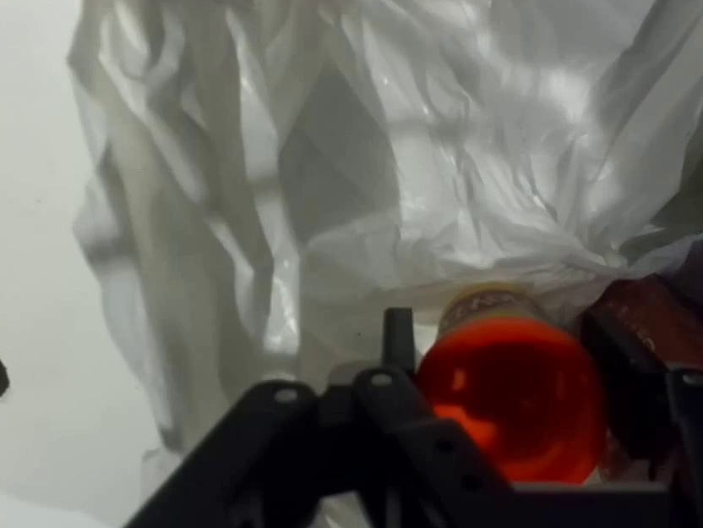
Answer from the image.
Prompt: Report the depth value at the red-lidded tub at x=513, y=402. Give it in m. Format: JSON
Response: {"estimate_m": 0.151}

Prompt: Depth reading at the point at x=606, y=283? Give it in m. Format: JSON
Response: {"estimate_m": 0.197}

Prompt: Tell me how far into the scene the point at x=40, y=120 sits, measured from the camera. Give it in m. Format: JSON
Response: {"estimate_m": 0.213}

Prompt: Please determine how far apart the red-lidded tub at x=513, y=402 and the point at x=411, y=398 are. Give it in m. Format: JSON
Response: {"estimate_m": 0.045}

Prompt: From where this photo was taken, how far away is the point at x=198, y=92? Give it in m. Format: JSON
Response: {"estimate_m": 0.113}

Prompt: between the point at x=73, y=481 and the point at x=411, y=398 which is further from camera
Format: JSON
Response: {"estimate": "point at x=73, y=481"}

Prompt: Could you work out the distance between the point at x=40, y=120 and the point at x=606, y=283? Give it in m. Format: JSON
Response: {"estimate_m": 0.194}

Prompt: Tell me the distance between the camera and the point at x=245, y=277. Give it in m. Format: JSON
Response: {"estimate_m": 0.127}

